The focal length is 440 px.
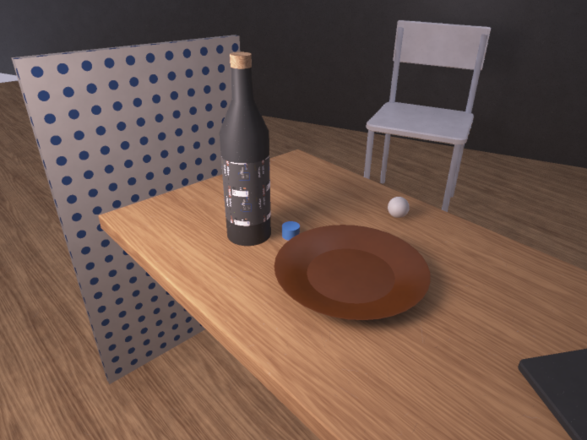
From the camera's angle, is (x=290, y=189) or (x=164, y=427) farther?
(x=164, y=427)

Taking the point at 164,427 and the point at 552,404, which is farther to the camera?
the point at 164,427

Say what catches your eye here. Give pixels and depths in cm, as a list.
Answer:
- ball (398, 207): 80.3 cm
- cylinder (290, 230): 75.0 cm
- plate (352, 272): 67.8 cm
- bottle (245, 160): 66.5 cm

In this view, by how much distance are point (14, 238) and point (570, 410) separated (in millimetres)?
2135

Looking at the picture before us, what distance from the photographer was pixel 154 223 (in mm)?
804

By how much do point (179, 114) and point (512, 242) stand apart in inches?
32.48

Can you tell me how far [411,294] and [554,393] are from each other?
202mm

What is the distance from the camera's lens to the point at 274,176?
97.9 centimetres

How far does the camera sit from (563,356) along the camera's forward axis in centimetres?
52.5

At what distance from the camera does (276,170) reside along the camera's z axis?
100.6 centimetres

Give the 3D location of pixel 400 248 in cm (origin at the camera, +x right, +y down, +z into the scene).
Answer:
(17.4, 4.7, 71.3)

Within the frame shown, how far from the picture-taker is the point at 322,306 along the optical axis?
595 mm

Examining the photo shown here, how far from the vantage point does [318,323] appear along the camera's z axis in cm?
59.0

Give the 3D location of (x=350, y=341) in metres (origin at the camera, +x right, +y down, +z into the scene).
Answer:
(0.072, 0.154, 0.562)

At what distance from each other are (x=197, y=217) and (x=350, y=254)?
297 mm

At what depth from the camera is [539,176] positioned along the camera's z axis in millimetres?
2579

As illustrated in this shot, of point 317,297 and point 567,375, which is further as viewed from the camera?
point 317,297

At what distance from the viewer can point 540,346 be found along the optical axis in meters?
0.555
